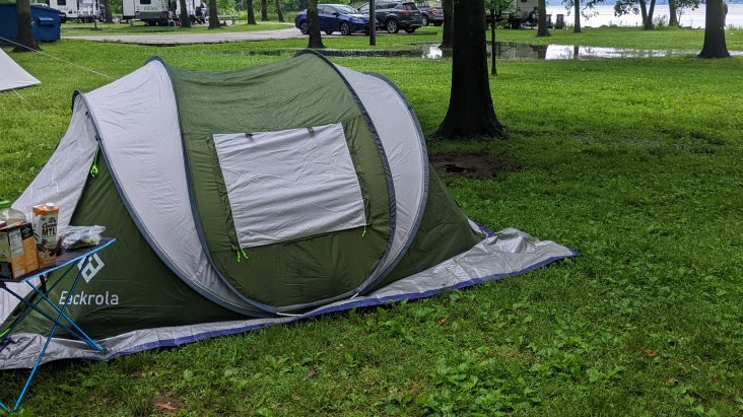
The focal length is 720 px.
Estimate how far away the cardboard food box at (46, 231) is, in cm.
355.9
